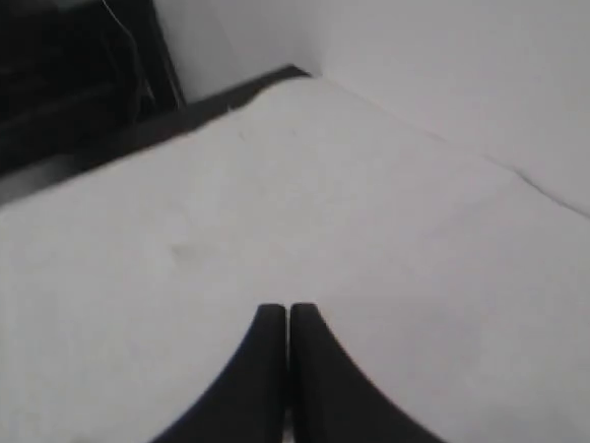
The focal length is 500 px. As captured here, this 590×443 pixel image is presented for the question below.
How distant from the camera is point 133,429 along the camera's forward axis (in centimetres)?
30.9

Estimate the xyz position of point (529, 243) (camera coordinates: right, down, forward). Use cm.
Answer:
(15.3, 1.4, 33.1)

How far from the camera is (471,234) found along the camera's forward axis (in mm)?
353

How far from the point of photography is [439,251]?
34.9 cm

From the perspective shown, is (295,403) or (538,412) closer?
(295,403)

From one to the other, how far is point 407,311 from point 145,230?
10.72 inches

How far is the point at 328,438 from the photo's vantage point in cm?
6.8

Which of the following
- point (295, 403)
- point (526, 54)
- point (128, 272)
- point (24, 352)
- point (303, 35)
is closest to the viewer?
point (295, 403)

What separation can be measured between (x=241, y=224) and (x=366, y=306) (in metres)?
0.156

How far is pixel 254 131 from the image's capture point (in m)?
0.553

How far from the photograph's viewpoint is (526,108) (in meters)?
0.340

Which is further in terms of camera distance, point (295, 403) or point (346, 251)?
point (346, 251)

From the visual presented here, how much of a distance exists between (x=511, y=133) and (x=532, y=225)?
6.9 centimetres

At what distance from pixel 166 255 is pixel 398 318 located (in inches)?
8.61

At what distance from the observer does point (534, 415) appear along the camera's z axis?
0.246 meters

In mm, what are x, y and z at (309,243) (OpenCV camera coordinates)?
(11, 17, 398)

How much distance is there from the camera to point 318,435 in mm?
69

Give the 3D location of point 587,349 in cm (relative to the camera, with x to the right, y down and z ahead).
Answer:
(15.1, 6.5, 26.4)

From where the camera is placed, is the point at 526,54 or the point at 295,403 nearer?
the point at 295,403

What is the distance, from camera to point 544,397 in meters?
0.251

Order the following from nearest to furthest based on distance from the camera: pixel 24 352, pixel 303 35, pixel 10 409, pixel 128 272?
pixel 10 409, pixel 24 352, pixel 128 272, pixel 303 35

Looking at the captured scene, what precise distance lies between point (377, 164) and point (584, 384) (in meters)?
0.248

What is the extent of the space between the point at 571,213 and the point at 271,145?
0.942 ft
